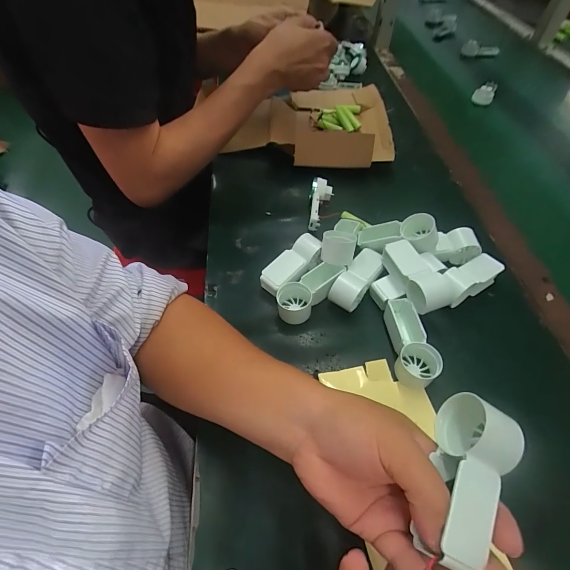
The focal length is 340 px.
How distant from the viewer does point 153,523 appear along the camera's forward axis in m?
0.26

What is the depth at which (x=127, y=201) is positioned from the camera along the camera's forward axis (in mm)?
507

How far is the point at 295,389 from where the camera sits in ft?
0.81

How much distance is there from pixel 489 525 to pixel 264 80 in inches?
21.13

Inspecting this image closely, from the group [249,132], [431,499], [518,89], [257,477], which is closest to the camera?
[431,499]

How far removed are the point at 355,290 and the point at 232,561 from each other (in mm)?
269

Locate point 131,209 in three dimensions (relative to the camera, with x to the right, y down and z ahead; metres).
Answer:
(-0.237, -0.116, 0.519)

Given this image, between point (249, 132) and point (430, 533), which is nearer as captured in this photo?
point (430, 533)

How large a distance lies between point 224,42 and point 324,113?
224 millimetres

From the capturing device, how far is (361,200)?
0.68 meters

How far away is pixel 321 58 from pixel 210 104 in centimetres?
18.7

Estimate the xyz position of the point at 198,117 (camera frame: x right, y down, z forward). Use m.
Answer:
(-0.122, -0.236, 0.475)

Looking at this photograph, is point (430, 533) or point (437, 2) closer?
point (430, 533)

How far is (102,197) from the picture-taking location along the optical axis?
51.3 cm

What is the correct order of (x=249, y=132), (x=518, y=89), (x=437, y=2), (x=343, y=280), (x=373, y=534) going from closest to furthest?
1. (x=373, y=534)
2. (x=343, y=280)
3. (x=249, y=132)
4. (x=518, y=89)
5. (x=437, y=2)

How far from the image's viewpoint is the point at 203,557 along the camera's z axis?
0.27 metres

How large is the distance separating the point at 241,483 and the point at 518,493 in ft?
0.90

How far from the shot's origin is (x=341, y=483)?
208 mm

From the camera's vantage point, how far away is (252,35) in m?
0.56

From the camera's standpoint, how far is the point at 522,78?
976mm

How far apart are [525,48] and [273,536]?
1316 mm

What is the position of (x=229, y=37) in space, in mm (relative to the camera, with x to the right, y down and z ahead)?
(-100, -444, 605)

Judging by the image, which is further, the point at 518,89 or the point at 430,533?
the point at 518,89
